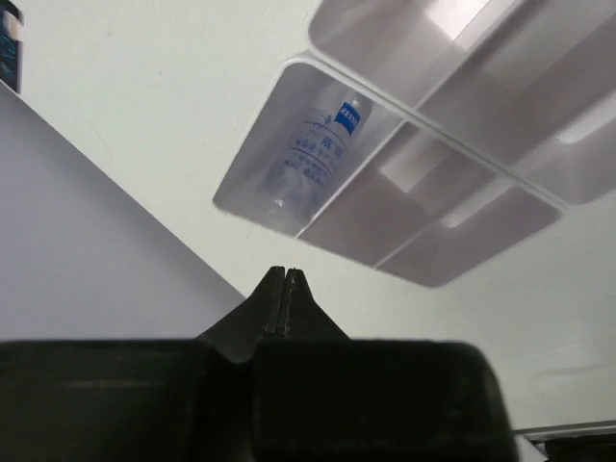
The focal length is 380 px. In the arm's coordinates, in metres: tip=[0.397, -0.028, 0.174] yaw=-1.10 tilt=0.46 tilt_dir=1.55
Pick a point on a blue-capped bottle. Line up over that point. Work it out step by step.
Blue-capped bottle: pixel (313, 156)
Spot straight below the gripper: (336, 203)
Error right in the picture ~ -0.020 m
Error up in the picture ~ 0.014 m
Picture right, in the arm's axes = (cos(yaw), sin(yaw)) = (cos(-1.10), sin(-1.10)) = (0.454, -0.891)
Picture up, in the arm's axes = (-sin(yaw), cos(yaw)) = (0.891, 0.454)
Move = error right * picture right + error up * picture up = -0.020 * (0.454, -0.891) + 0.014 * (0.891, 0.454) = (0.003, 0.024) m
Goal = tip + move = (0.397, -0.028) + (0.003, 0.024) = (0.400, -0.004) m
Length of the move = sqrt(0.003**2 + 0.024**2) = 0.024 m
Lined up before the move (within 0.02 m)? 0.024 >= 0.02, so no
